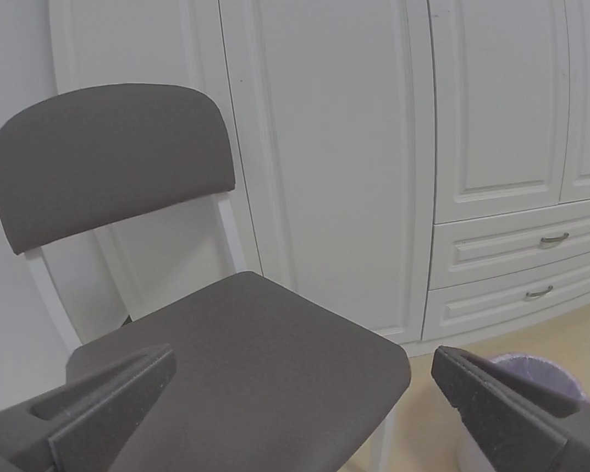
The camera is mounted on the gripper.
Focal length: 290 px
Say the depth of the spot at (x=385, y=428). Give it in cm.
Its depth is about 36.8 cm.
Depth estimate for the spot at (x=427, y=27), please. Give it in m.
0.429 m or so.
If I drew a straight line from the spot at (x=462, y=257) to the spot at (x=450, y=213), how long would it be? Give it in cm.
Looks like 13.0 cm.
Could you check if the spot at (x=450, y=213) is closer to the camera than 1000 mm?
yes
